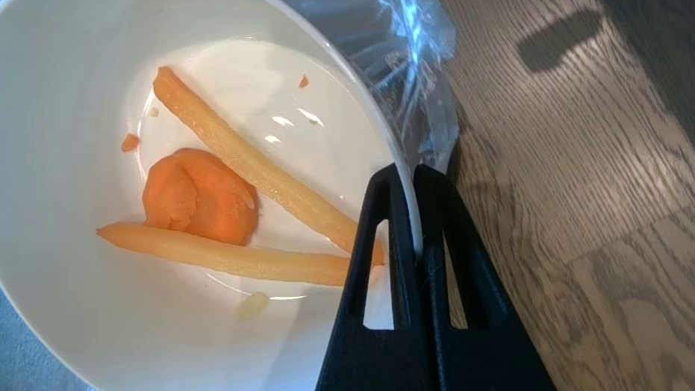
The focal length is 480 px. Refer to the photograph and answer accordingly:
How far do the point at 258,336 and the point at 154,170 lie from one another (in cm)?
6.0

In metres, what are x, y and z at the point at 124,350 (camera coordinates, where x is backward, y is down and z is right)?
(-0.141, 0.045, -0.064)

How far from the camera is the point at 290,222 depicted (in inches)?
5.79

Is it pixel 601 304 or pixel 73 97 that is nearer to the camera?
pixel 73 97

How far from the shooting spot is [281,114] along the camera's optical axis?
0.453 ft

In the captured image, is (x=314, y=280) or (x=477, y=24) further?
(x=477, y=24)

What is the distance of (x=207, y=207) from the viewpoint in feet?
0.48

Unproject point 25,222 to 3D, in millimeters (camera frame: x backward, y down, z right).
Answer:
(-133, 7, -87)

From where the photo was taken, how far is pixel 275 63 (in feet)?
0.44

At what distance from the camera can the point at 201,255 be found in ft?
0.48

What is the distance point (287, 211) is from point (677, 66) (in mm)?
446

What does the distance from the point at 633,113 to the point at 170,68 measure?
44.5cm

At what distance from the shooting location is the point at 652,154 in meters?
0.44

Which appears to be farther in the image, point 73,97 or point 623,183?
point 623,183

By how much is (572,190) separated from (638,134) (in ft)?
0.26

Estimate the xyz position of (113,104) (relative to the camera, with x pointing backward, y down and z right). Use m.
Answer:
(-0.144, -0.027, -0.068)

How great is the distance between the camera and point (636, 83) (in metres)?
0.44

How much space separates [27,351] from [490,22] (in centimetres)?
81.3

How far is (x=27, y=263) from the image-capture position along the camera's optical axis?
5.26 inches

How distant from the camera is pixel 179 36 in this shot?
0.13 m

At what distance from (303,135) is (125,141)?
0.06m
